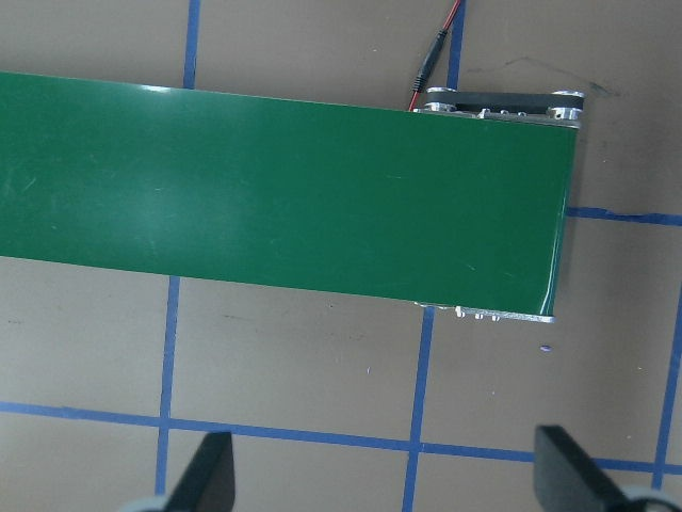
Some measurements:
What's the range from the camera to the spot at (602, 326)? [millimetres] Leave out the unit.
465
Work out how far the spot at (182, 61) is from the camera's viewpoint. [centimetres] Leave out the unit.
45.3
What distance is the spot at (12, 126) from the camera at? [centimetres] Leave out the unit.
39.3
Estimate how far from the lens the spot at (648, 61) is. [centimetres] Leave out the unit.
44.7
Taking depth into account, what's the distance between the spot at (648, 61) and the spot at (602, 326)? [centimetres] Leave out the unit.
24.7
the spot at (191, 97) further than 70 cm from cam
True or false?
false
